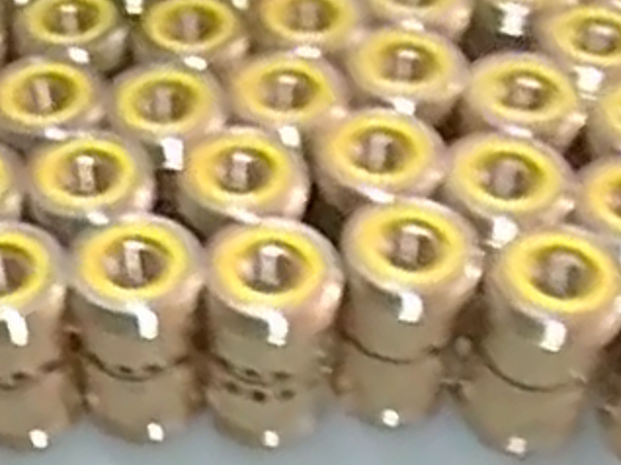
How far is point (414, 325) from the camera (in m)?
0.400
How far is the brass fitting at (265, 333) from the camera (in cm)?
41.7
